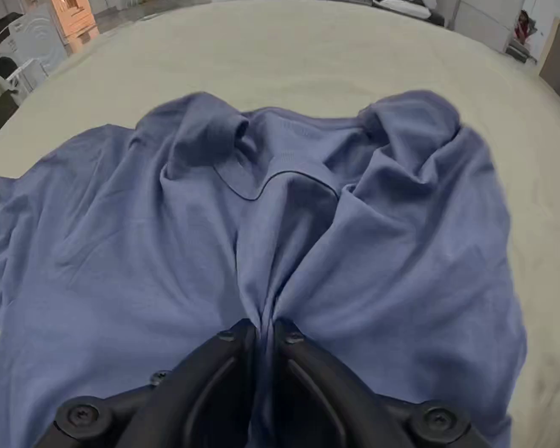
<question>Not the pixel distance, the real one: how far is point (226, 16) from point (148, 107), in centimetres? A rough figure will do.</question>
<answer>About 38 centimetres apart.</answer>
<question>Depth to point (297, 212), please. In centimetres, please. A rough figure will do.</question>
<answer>Roughly 12 centimetres.</answer>
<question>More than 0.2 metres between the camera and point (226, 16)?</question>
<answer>Yes.</answer>
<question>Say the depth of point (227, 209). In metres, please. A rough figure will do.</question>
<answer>Close to 0.13 metres.</answer>
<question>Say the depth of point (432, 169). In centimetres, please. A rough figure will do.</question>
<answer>I'd say 12 centimetres.</answer>
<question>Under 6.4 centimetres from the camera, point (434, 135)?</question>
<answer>No.</answer>
